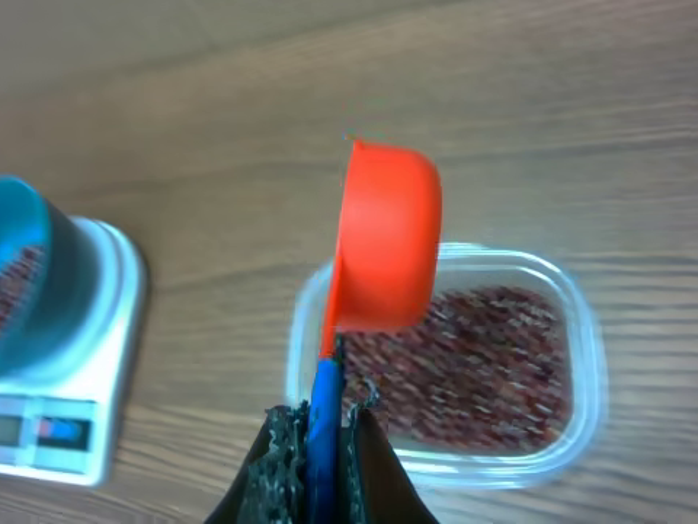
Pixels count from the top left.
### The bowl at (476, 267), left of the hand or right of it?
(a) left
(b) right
(b) right

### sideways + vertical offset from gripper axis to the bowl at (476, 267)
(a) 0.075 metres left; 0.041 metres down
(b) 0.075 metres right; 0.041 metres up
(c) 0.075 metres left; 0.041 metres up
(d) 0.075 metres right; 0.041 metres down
(d) 0.075 metres right; 0.041 metres down

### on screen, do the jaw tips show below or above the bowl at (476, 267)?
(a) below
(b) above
(a) below

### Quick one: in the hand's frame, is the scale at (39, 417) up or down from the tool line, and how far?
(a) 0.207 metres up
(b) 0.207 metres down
(b) 0.207 metres down

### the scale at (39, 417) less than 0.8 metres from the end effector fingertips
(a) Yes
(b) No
(a) Yes

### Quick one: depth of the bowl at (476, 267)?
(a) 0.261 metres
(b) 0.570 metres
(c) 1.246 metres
(a) 0.261 metres

